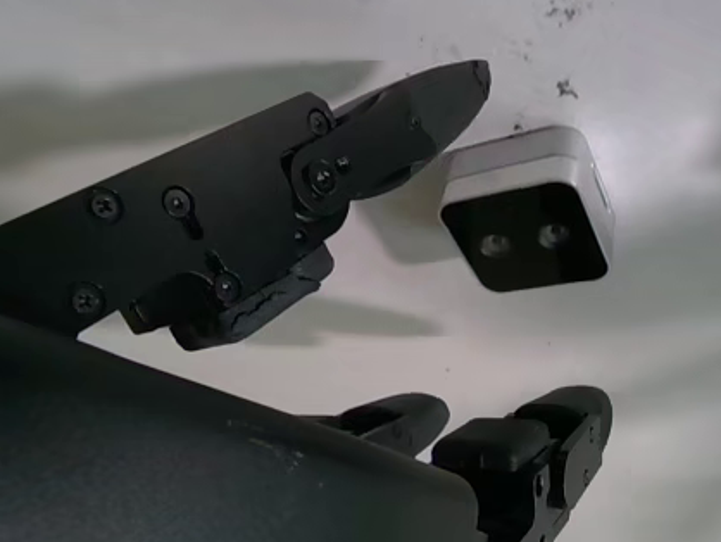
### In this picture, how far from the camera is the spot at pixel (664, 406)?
approximately 10.6 in

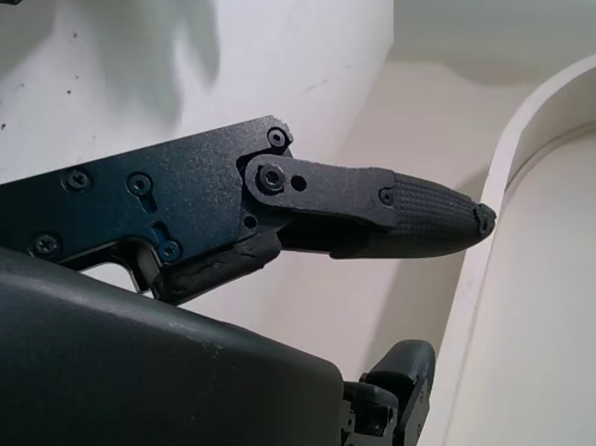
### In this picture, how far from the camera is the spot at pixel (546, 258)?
approximately 36.3 in

